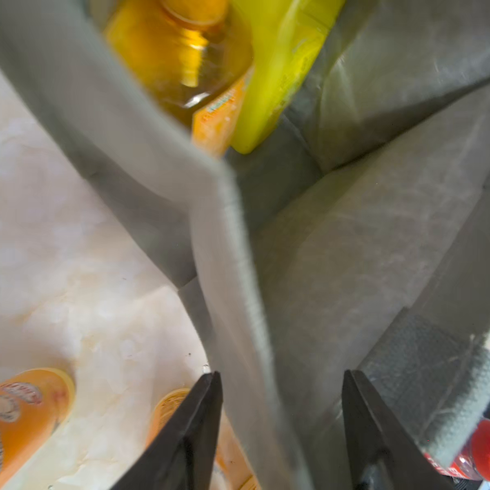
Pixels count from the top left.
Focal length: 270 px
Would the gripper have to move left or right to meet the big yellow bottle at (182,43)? left
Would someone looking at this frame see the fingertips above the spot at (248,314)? no
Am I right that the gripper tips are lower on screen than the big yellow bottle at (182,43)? yes
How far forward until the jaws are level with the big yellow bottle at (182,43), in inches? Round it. 5
